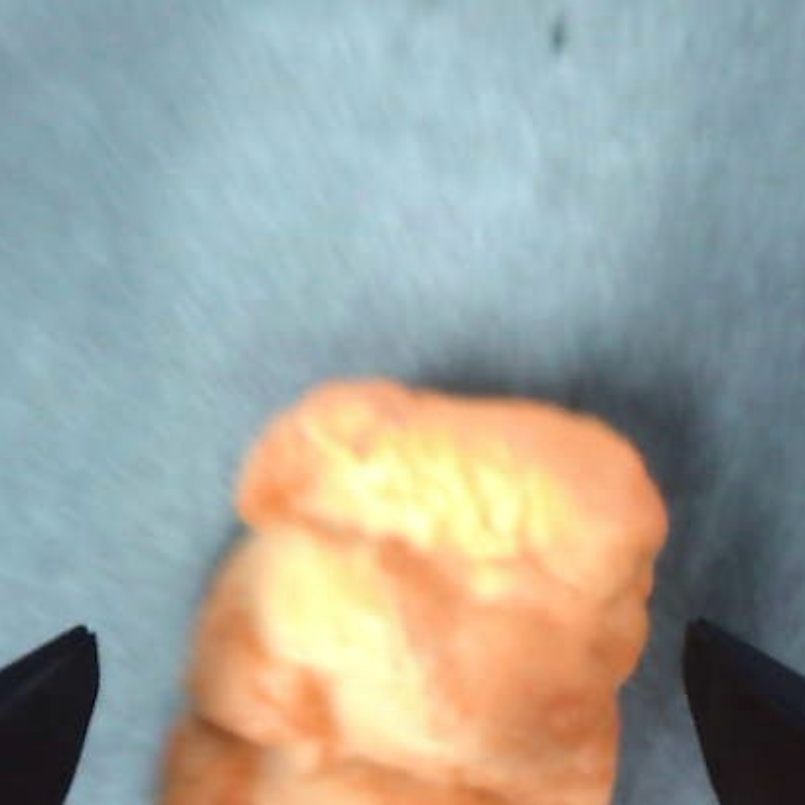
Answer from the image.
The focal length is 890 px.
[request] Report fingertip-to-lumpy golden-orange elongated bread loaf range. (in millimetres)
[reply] approx. 20 millimetres
